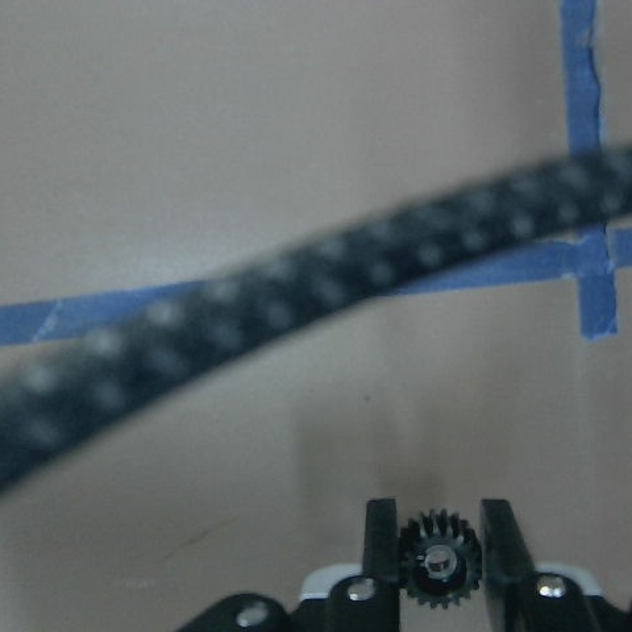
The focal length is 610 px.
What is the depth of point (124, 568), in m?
0.16
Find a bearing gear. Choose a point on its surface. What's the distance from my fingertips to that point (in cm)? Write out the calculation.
Where the fingertips would meet: pixel (438, 537), depth: about 16.0 cm
Bearing gear: pixel (437, 543), depth: about 13.8 cm
Forward = object depth - fingertip depth = 13.8 - 16.0 = -2.2 cm
Right of the fingertips: about -0.2 cm
Down from the fingertips: about -0.7 cm
Total distance = sqrt(forward^2 + right^2 + down^2) = sqrt((-2.2)^2 + (-0.2)^2 + (-0.7)^2) = 2.3 cm
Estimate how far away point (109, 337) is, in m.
0.15
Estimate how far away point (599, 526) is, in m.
0.17
